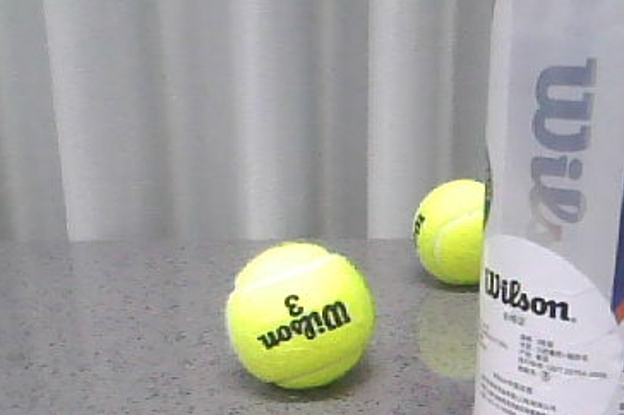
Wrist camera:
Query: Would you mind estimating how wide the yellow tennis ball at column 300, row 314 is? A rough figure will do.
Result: 66 mm
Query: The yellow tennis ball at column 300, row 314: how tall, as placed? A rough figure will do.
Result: 63 mm
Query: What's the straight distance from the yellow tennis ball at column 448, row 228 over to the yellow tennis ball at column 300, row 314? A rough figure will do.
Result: 181 mm
